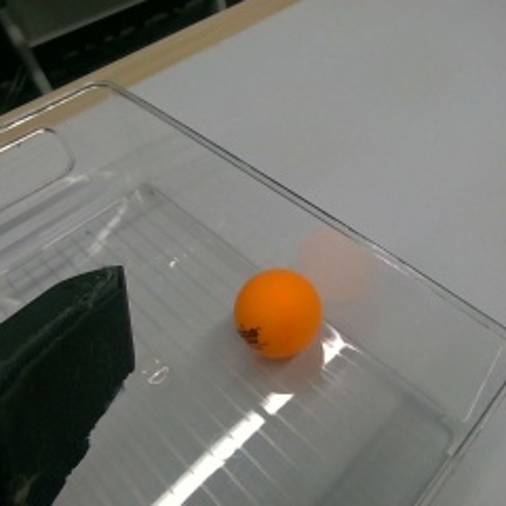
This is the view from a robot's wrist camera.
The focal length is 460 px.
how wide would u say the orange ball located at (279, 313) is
4.2 cm.
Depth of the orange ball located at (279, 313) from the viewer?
20.1 cm.
